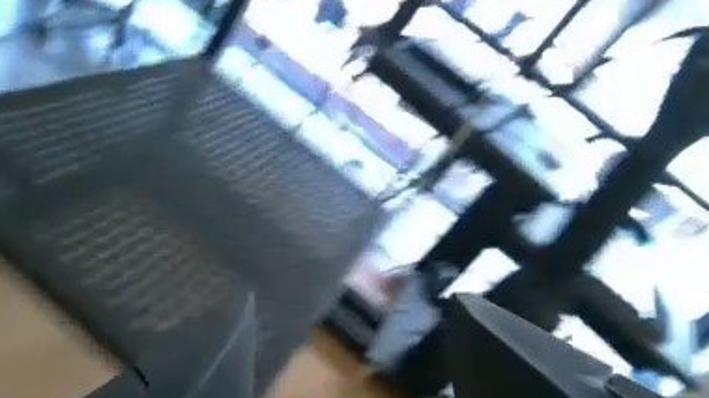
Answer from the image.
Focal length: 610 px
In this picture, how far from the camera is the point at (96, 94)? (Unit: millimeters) Around 401 mm.
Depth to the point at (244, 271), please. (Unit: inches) Its depth is about 13.9 in.
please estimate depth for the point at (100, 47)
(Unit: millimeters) 2603 mm, roughly.
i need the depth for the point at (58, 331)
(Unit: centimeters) 42.2 cm or so.
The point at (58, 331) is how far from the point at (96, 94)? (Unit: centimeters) Straight line: 17.5 cm.
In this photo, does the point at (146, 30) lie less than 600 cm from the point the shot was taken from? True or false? true
